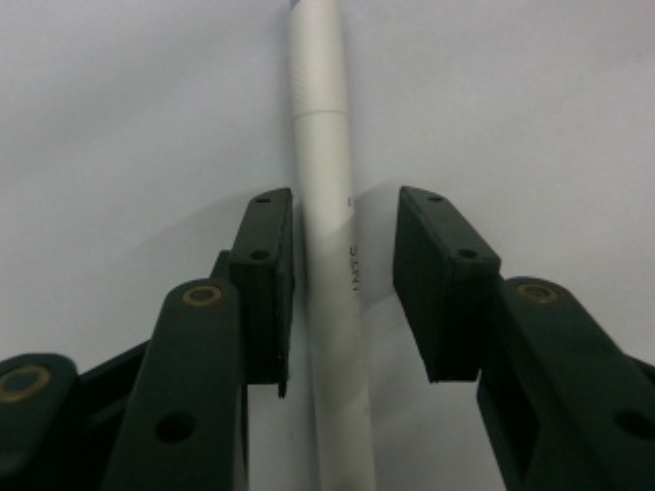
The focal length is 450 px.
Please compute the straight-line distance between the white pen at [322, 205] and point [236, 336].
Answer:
Around 4.7 cm
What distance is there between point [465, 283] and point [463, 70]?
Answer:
Around 6.5 cm
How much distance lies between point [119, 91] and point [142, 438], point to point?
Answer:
Around 9.5 cm
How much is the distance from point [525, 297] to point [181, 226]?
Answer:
Around 8.2 cm
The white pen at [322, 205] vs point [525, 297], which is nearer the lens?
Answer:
Point [525, 297]
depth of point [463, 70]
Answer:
Around 11.4 cm
